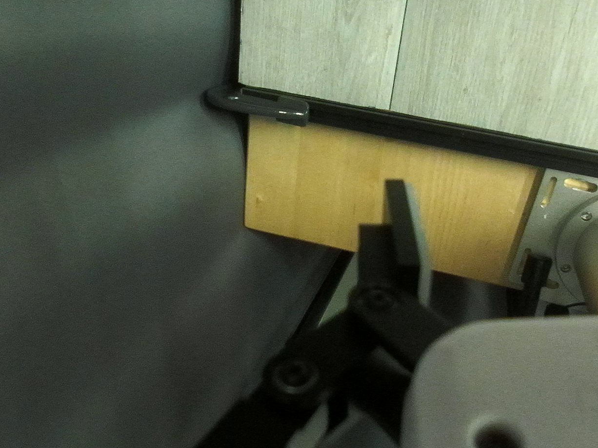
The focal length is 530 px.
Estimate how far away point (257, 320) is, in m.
0.655
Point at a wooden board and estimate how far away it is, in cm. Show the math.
Location: (320, 167)
Edge pixels: (247, 166), (522, 227)
Size in pixels = √((522 - 247)² + (227 - 166)²) = 282 px
Actual size ≈ 28.9 cm
Depth = focal length · actual size / size in pixels = 530 · 28.9 / 282 = 54.3 cm
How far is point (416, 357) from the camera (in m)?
0.092
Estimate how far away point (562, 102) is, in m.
0.463
